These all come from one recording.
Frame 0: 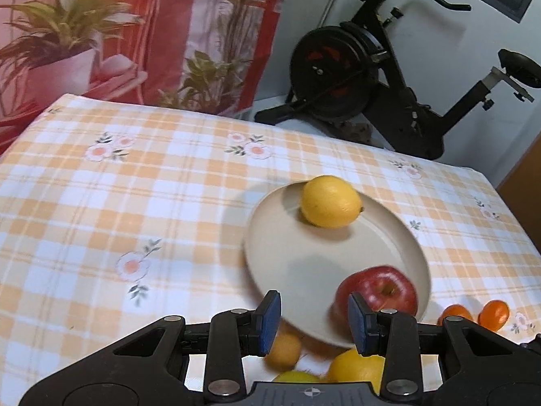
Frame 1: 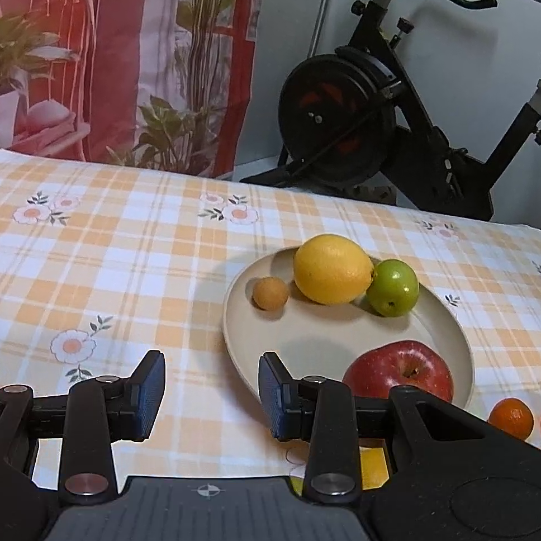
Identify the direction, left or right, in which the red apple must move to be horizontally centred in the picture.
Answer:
left
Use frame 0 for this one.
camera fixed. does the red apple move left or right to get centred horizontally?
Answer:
left
